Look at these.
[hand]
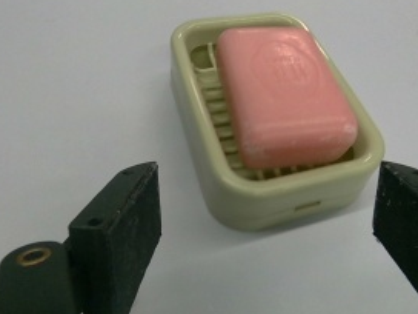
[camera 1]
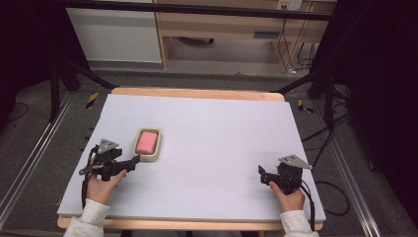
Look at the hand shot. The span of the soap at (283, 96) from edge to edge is 2.0 in.
